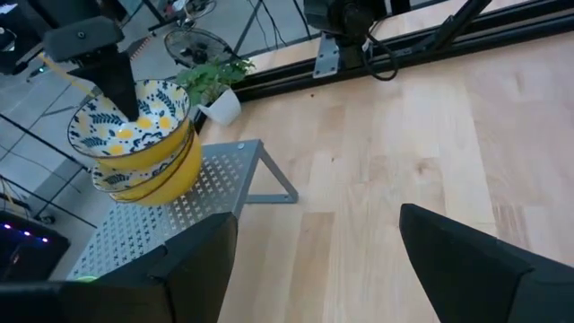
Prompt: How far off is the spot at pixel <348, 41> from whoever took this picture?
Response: Roughly 52.0 cm from the viewpoint.

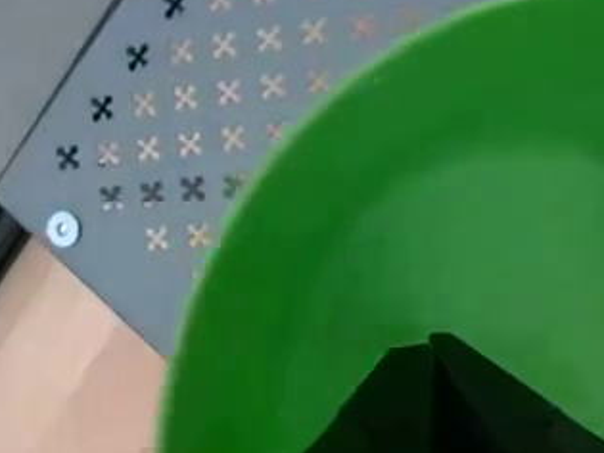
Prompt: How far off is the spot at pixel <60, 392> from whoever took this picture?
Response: Roughly 33.6 cm from the viewpoint.

